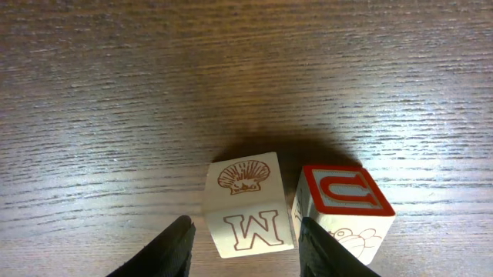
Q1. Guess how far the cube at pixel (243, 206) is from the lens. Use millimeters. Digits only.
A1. 91

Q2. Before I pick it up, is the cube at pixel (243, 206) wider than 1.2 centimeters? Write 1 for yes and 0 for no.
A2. 1

